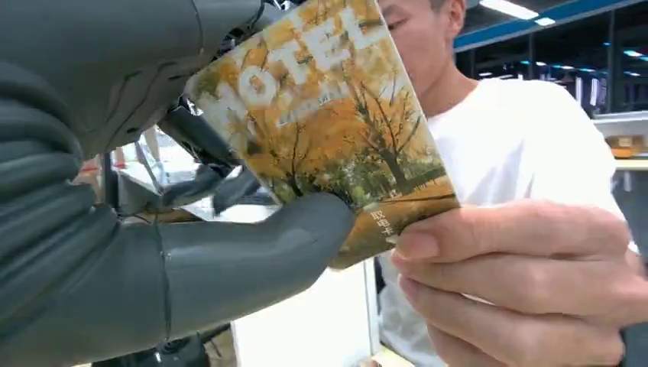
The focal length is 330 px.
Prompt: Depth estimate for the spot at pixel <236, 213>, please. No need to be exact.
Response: 37 centimetres

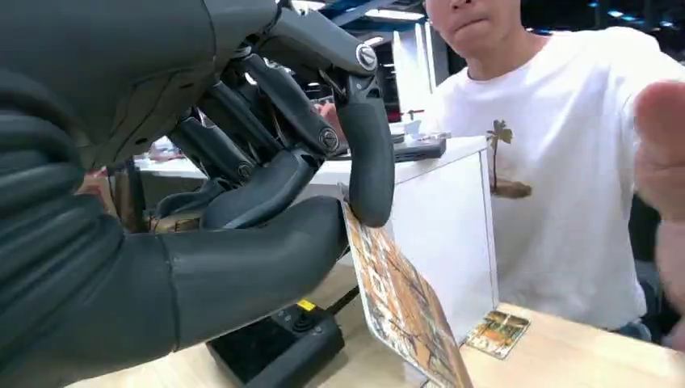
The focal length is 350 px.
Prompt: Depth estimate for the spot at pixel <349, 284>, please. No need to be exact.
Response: 68 centimetres

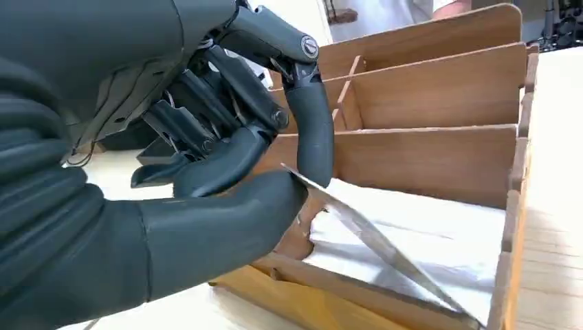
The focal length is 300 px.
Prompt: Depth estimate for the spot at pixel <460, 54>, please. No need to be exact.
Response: 17 centimetres

